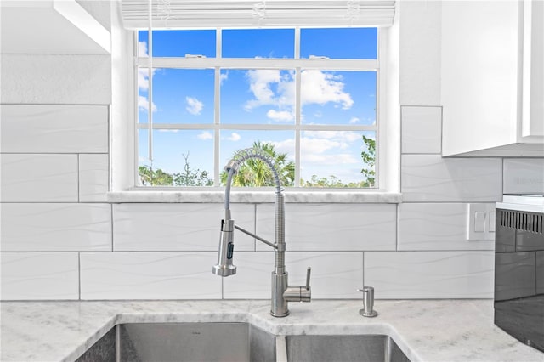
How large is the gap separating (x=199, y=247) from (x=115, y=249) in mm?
277

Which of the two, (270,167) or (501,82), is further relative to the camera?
(270,167)

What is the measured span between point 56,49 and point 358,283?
4.06 ft

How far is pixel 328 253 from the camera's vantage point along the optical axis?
120 cm

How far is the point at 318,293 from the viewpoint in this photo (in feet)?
3.92

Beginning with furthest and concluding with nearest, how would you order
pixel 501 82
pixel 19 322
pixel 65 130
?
pixel 65 130
pixel 19 322
pixel 501 82

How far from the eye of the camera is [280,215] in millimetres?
1028

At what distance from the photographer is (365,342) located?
1.01 metres

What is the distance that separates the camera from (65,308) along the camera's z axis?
111 cm

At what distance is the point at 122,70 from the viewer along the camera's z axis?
4.25ft

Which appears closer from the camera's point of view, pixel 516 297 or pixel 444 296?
pixel 516 297

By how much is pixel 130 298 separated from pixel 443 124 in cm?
119

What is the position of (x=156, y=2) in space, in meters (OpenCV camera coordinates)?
(-0.40, -0.62, 1.23)

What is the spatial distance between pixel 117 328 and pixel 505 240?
1.12 metres

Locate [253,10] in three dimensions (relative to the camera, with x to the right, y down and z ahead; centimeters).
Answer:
(-6, -59, 123)

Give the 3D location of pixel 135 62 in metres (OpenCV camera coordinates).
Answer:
(-0.51, -0.45, 1.34)

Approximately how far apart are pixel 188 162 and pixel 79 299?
589 mm

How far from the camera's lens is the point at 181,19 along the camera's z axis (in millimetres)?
1236

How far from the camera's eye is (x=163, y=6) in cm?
123

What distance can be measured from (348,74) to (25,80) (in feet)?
3.69

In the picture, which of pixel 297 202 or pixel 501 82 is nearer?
pixel 501 82

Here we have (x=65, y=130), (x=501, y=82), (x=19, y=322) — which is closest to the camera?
(x=501, y=82)

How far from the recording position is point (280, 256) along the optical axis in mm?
1043
